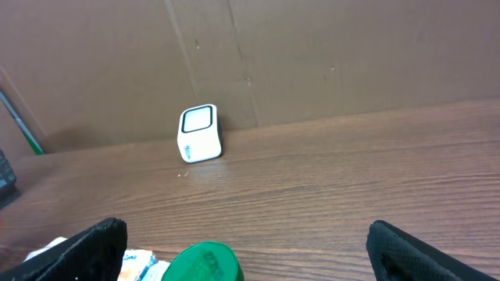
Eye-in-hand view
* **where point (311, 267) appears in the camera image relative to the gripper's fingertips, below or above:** below
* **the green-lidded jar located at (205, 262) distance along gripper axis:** 7.0 cm
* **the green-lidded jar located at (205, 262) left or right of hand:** left
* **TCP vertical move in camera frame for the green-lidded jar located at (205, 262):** down
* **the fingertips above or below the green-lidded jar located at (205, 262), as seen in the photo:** above
